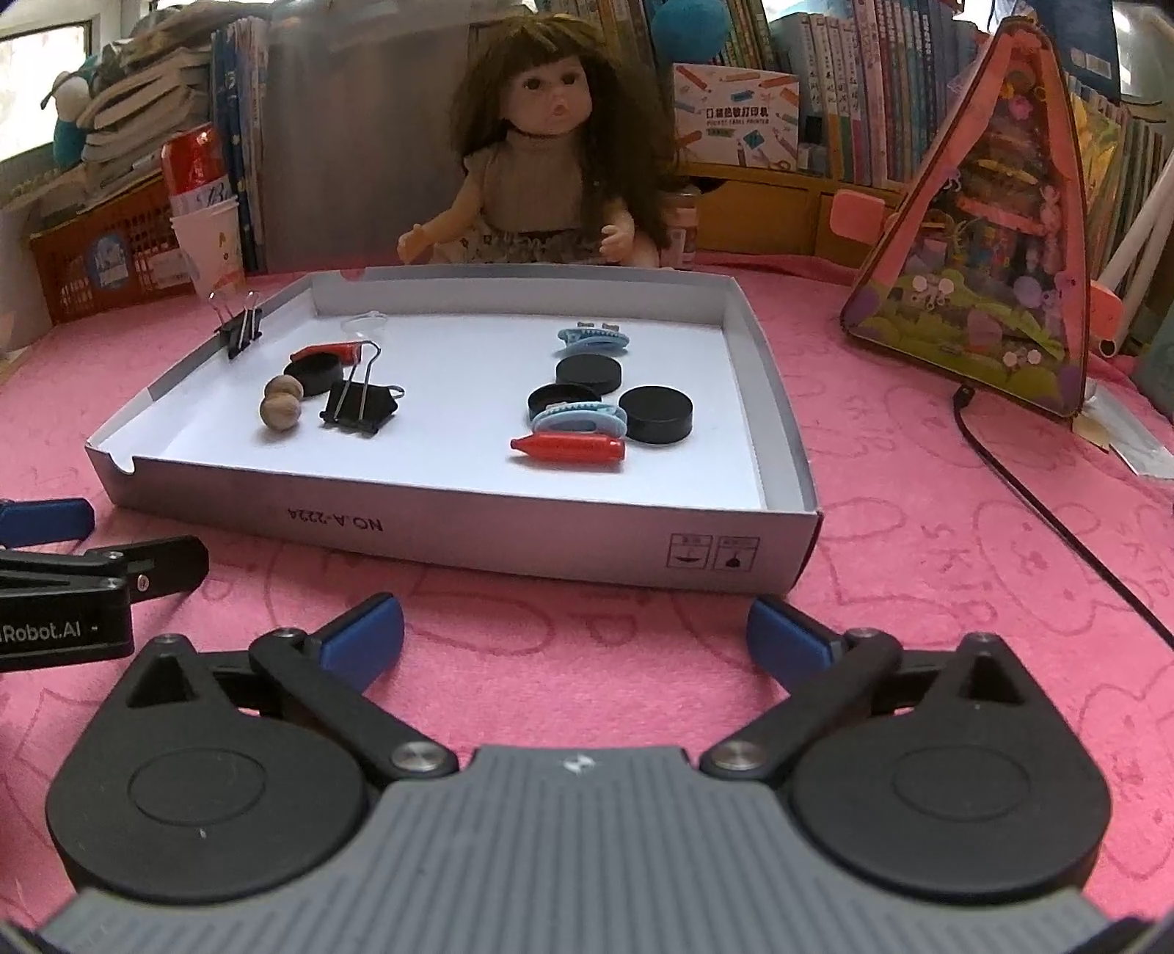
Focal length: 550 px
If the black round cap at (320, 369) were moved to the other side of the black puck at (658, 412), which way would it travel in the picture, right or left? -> right
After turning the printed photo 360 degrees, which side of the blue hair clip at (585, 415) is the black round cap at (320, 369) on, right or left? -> left
